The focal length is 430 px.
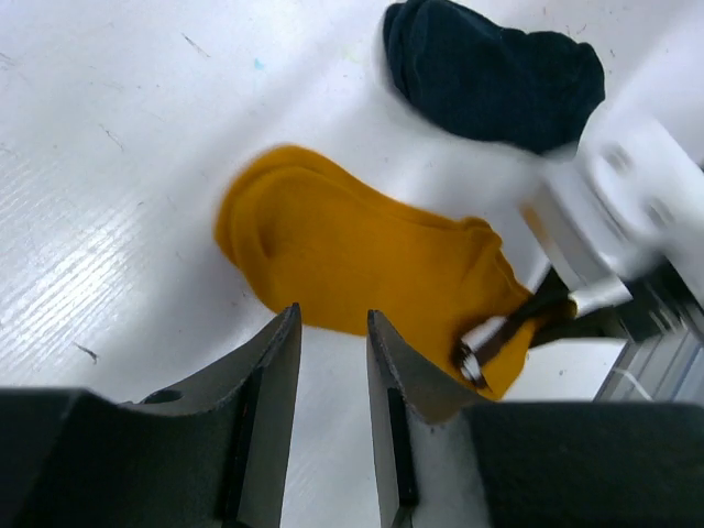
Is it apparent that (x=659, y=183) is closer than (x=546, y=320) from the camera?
Yes

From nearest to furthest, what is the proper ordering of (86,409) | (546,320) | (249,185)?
(86,409) < (249,185) < (546,320)

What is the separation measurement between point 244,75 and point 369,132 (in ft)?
0.26

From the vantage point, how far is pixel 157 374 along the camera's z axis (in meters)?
0.22

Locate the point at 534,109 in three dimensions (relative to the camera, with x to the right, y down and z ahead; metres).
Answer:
(0.131, -0.113, 0.306)

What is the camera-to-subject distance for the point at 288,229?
0.24 meters

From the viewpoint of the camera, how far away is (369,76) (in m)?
0.27

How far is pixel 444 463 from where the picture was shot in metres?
0.04

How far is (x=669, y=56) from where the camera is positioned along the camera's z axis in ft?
1.27

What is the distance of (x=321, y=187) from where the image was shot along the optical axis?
248 millimetres

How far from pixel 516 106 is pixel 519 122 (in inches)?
0.46

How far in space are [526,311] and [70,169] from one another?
10.14 inches

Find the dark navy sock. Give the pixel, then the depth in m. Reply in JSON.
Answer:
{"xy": [494, 70], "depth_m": 0.289}

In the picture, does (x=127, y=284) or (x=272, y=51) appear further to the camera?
(x=272, y=51)

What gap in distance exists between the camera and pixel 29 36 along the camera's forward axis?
0.644ft

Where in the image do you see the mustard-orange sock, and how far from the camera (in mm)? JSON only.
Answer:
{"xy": [363, 264], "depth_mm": 262}

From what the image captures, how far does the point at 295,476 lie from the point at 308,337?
0.08m

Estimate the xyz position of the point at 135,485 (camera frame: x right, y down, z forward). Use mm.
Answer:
(-21, 22, 43)

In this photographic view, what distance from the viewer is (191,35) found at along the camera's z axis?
22.4 centimetres
